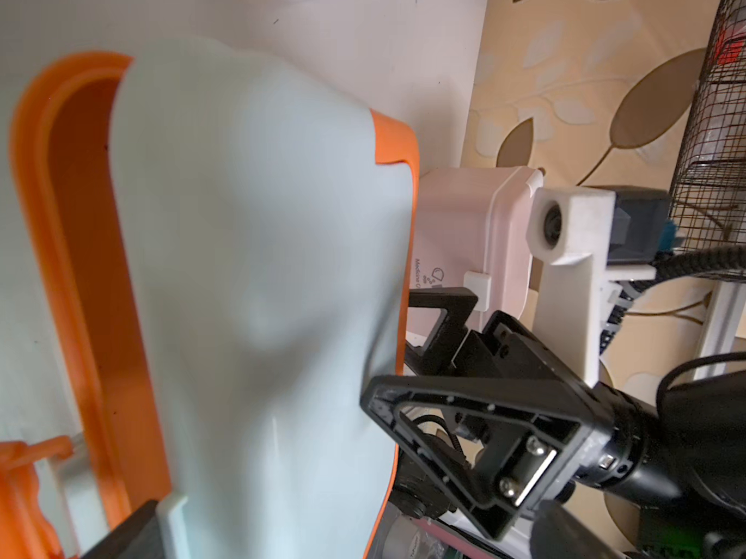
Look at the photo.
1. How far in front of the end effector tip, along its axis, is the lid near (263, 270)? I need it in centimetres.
~1.9 cm
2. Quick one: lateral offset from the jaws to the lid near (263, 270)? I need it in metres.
0.021 m left
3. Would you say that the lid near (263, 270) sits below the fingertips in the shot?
no
